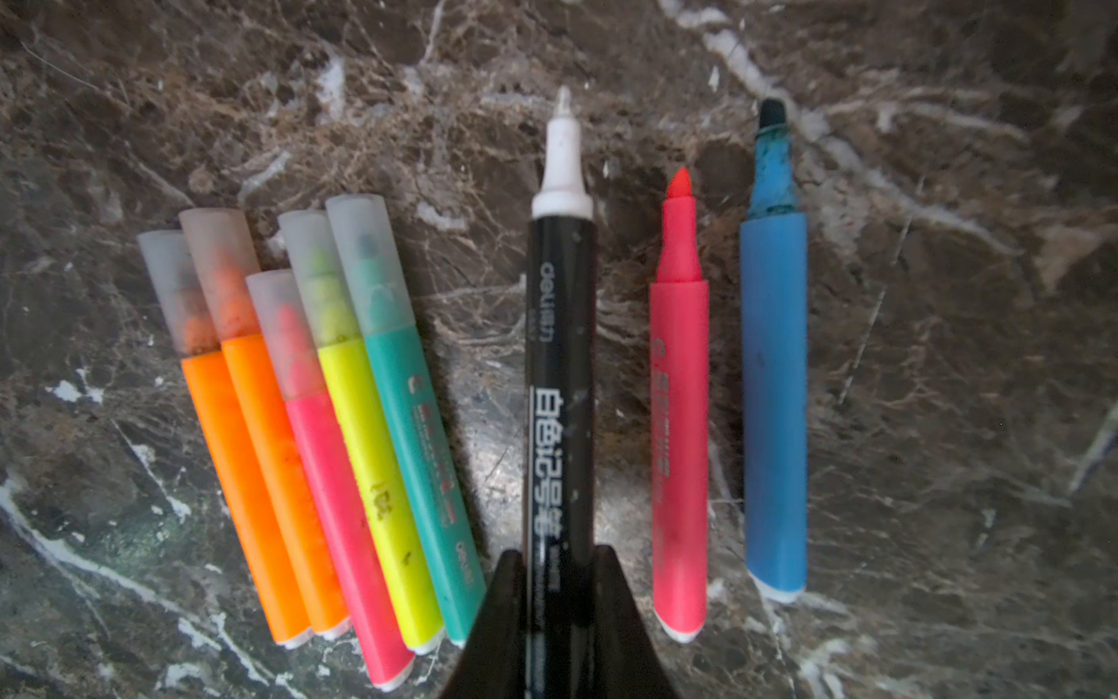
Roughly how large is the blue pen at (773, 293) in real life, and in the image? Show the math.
True size ≈ 12.2 cm
Edges: (770, 99), (779, 601)
Apparent size = sqrt((779 - 770)^2 + (601 - 99)^2) = 502 px
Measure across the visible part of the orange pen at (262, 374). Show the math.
True size ≈ 13.2 cm
Edges: (209, 208), (345, 631)
Apparent size = sqrt((345 - 209)^2 + (631 - 208)^2) = 444 px
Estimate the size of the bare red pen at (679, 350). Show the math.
True size ≈ 12.2 cm
Edges: (678, 171), (682, 642)
Apparent size = sqrt((682 - 678)^2 + (642 - 171)^2) = 471 px
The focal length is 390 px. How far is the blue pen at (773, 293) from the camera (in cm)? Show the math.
Depth = focal length * true size / apparent size = 390 * 12.2 / 502 = 9.5 cm
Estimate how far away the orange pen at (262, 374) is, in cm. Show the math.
Depth = focal length * true size / apparent size = 390 * 13.2 / 444 = 11.6 cm
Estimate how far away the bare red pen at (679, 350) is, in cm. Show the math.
Depth = focal length * true size / apparent size = 390 * 12.2 / 471 = 10.1 cm
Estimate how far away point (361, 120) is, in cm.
11.4
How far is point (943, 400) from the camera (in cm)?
10.7
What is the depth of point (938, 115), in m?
0.096
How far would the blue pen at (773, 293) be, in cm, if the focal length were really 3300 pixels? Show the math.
Depth = focal length * true size / apparent size = 3300 * 12.2 / 502 = 80.2 cm
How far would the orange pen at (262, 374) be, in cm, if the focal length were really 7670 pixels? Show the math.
Depth = focal length * true size / apparent size = 7670 * 13.2 / 444 = 228.0 cm
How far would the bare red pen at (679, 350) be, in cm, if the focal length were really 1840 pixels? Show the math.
Depth = focal length * true size / apparent size = 1840 * 12.2 / 471 = 47.7 cm
